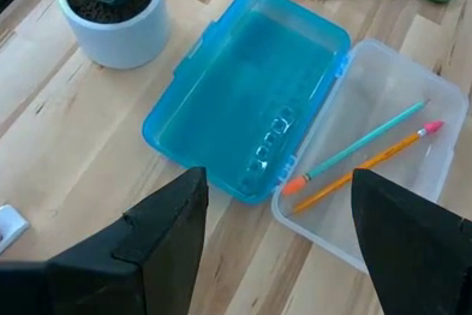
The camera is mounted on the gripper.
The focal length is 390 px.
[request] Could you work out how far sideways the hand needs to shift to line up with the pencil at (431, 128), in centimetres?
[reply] Just about 18 cm right.
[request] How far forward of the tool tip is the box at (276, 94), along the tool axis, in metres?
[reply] Close to 0.30 m.
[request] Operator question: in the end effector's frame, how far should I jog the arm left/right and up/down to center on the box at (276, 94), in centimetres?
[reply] Go 2 cm right and 6 cm down.
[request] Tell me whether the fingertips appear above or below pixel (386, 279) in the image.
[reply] In the image, the fingertips are above pixel (386, 279).
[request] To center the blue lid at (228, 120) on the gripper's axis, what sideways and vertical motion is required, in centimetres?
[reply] It's 3 cm left and 8 cm down.
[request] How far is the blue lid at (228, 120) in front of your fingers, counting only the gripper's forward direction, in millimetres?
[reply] 277 mm forward.
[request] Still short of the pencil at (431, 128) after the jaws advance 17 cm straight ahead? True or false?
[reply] True.
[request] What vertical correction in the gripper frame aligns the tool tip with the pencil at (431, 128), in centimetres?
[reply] The gripper should go 9 cm down.
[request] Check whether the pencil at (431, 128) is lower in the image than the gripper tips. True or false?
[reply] False.
